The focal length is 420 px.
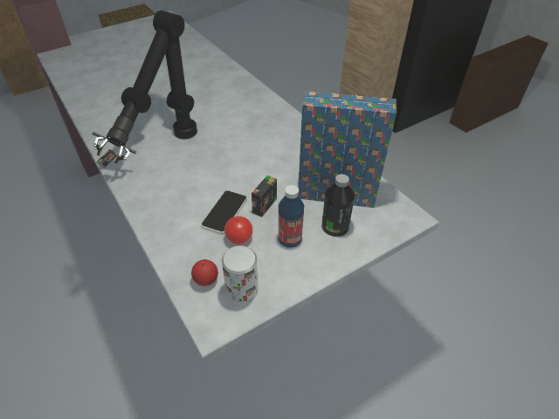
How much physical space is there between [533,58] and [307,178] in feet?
6.784

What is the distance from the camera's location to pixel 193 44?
182.4cm

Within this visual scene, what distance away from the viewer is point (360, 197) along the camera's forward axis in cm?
111.4

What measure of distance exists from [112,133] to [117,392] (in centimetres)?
93.6

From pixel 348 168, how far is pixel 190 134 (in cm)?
54.9

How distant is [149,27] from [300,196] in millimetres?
1325

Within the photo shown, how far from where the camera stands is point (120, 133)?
1.130 meters

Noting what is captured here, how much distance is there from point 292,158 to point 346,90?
1221 millimetres

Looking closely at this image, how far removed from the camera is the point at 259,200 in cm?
106.4

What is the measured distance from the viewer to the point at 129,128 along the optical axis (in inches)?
45.49

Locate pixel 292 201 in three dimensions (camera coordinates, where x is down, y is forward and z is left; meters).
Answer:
(-0.018, 0.943, -0.028)

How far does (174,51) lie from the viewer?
115.6 cm

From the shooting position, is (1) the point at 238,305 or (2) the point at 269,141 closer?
(1) the point at 238,305

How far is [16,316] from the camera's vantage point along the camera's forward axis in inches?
66.22

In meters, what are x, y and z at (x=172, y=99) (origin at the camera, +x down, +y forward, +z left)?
(-0.333, 1.262, 0.323)

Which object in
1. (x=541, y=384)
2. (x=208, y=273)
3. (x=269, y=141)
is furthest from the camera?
(x=541, y=384)

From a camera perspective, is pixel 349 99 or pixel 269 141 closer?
pixel 349 99

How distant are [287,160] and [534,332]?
1.200 metres

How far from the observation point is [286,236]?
100.7 centimetres

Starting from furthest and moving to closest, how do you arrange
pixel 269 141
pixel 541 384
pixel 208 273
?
pixel 541 384
pixel 269 141
pixel 208 273

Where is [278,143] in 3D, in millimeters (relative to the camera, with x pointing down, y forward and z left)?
(-206, 1328, 4)

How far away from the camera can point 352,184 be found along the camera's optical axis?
1.087 meters
